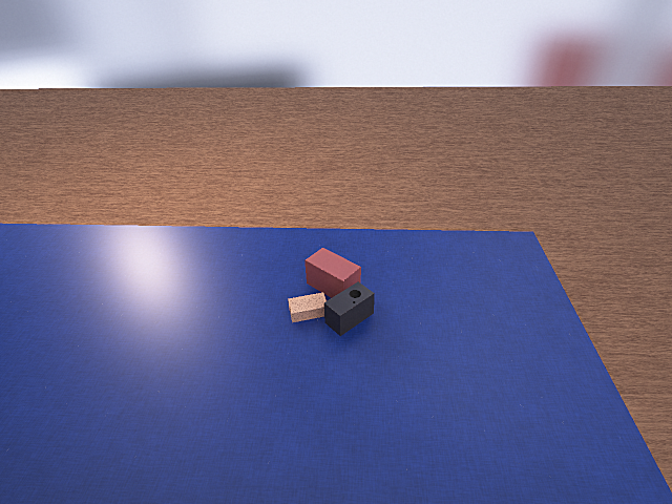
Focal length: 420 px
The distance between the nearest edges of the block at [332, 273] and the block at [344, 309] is 1.2 centimeters.
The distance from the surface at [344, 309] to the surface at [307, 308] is 9.0 centimeters.
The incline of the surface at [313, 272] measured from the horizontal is 89°.
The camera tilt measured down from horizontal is 38°.
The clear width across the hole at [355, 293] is 2.4 centimeters.
